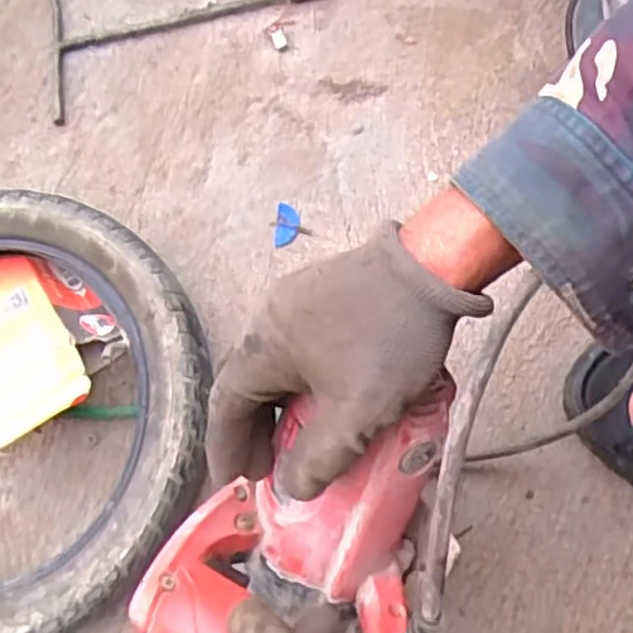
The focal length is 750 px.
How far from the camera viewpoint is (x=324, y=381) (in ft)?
1.071

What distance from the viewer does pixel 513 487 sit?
535 millimetres

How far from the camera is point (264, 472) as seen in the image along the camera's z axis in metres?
0.409

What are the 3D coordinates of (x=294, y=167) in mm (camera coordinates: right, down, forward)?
(-19, -131, 657)

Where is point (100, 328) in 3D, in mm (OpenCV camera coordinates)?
(-171, 9, 600)

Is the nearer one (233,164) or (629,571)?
(629,571)

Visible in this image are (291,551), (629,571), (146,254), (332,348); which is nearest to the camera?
(332,348)

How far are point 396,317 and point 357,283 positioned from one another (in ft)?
0.081

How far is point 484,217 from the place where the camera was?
308 mm

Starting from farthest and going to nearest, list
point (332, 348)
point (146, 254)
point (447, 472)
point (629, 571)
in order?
1. point (146, 254)
2. point (629, 571)
3. point (332, 348)
4. point (447, 472)

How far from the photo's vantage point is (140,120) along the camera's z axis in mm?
696

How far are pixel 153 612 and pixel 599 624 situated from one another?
0.303 meters

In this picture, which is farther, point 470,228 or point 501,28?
point 501,28

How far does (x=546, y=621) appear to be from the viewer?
0.503 metres

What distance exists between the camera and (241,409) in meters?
0.354

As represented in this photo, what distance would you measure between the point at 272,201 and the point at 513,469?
29.5cm

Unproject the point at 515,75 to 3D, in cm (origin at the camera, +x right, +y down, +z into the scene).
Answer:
(17.3, -21.0, 64.4)

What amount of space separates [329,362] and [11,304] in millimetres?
364

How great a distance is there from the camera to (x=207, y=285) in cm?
62.2

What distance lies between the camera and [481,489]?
0.539 metres

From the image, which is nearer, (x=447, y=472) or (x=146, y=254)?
(x=447, y=472)

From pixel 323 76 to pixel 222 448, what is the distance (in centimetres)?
42.1

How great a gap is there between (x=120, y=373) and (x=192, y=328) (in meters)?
0.093
